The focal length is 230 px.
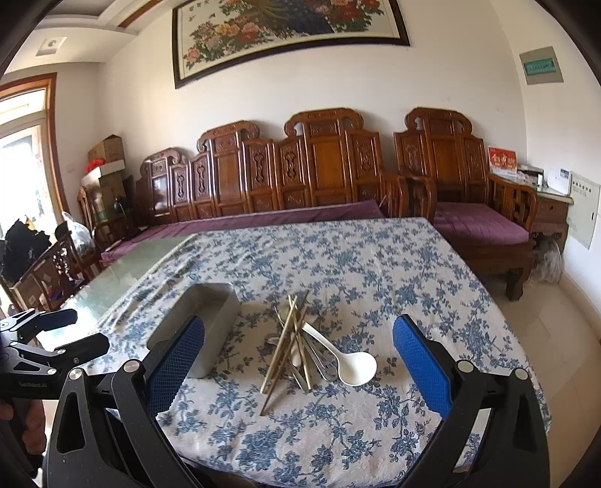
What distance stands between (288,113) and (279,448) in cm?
166.5

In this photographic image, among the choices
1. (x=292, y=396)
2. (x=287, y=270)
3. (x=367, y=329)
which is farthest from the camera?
(x=287, y=270)

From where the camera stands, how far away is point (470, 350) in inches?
10.89

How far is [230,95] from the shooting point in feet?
4.439

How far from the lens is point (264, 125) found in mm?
1432

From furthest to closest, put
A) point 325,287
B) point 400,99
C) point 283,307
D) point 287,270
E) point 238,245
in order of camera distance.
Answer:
point 400,99 > point 238,245 > point 287,270 > point 325,287 > point 283,307

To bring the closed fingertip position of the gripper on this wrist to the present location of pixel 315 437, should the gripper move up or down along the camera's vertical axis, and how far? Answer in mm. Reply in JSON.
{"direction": "down", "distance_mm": 190}

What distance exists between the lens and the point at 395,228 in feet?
2.440

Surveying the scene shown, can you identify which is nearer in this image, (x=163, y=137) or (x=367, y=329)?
(x=367, y=329)

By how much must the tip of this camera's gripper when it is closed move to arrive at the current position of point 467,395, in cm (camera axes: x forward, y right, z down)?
(-8.1, 5.3, 0.9)

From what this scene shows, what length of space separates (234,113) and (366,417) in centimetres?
179.7

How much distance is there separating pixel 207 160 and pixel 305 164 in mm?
761

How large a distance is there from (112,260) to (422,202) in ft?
6.622

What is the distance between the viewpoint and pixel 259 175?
59.30 inches

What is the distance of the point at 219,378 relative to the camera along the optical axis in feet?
1.035

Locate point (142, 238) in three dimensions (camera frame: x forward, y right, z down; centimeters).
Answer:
(149.6, -121.5, -11.6)

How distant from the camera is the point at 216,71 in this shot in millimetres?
1262

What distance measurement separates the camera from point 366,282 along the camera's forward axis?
49.9 cm

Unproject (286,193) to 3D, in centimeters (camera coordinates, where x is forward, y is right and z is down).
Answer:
(149.9, -8.8, -39.5)

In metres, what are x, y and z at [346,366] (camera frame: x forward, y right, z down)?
(0.308, 0.069, 0.167)

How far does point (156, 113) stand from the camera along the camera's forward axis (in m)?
1.460

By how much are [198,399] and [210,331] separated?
4.64 inches

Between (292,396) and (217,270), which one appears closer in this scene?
(292,396)

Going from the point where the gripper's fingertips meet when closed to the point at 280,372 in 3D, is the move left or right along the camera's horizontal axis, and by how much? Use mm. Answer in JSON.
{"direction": "left", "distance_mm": 30}

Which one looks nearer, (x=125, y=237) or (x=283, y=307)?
(x=283, y=307)

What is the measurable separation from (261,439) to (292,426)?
0.044 metres

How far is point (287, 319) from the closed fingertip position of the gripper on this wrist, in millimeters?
274
